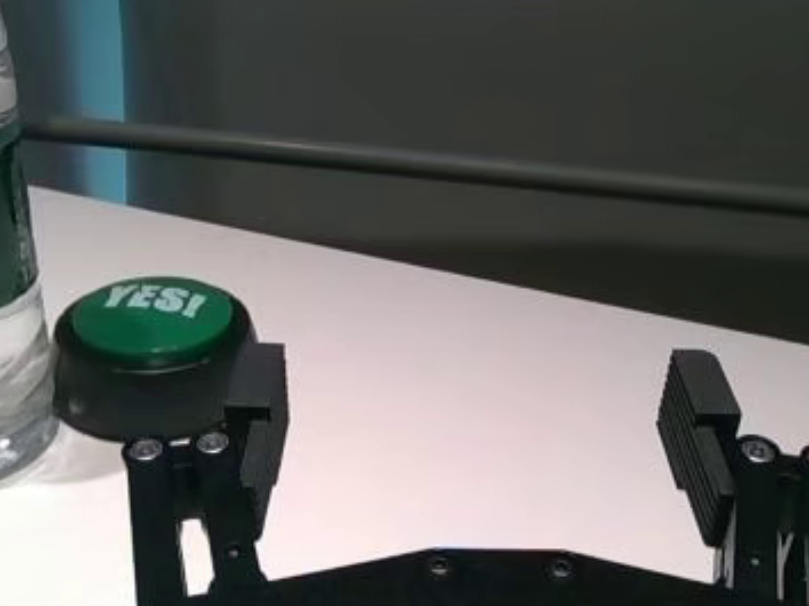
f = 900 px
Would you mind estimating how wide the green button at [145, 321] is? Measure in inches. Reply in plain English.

The real width of the green button at [145, 321] is roughly 2.3 inches.

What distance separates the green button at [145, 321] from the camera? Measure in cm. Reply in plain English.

The green button at [145, 321] appears at a camera distance of 33.9 centimeters.

